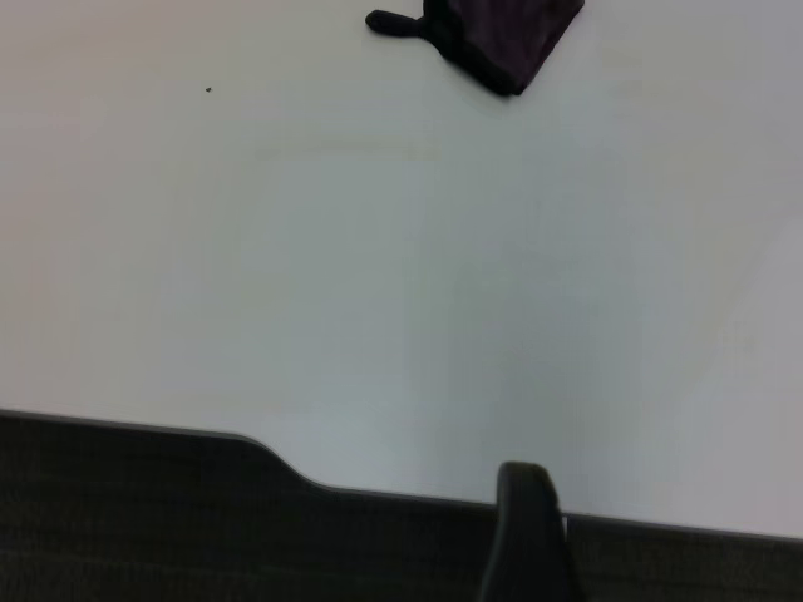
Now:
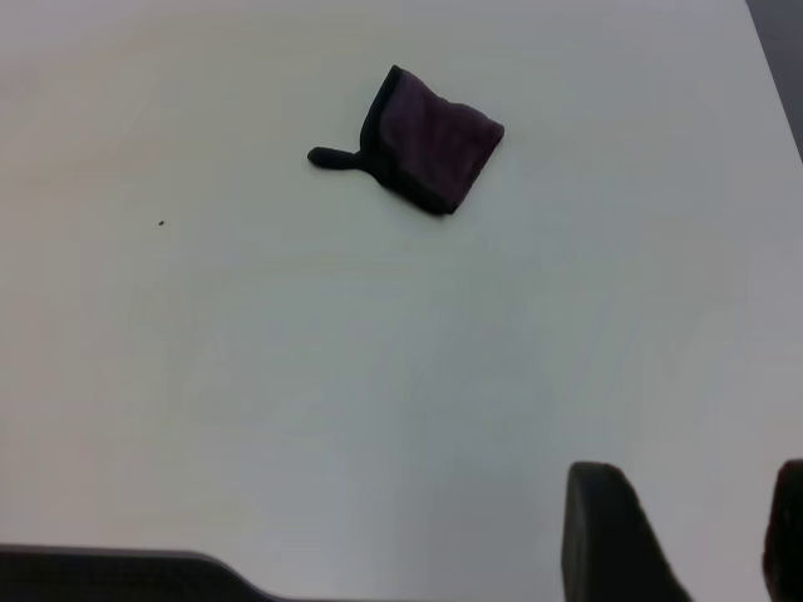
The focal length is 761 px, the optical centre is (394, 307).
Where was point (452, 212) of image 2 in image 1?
[520, 93]
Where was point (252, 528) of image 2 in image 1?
[297, 416]
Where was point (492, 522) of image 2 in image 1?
[538, 426]
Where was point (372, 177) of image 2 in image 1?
[433, 48]
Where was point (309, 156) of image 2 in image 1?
[367, 19]
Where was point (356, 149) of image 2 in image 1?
[419, 15]
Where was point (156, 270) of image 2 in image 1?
[202, 142]
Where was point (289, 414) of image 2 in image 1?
[336, 304]
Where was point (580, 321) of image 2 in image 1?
[649, 222]
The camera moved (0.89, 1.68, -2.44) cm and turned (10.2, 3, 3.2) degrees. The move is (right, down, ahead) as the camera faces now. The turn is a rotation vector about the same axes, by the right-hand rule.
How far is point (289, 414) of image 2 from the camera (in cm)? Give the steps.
Same point in image 1: (336, 304)
Lens distortion: small
With the camera's turn undone = (336, 304) rotated by (-10.2, -3, -3.2) degrees = (298, 446)
Shift in y = 446 - 414 = 32 px
Pixels from centre = 446 - 307 = 139 px
Depth = (focal length · move down - pixels from centre · move ahead) / shift = (761 · 1.68 - 139 · (-2.44)) / 32 = (1278.48 - (-339.16)) / 32 = 1617.64 / 32 = 50.6 cm
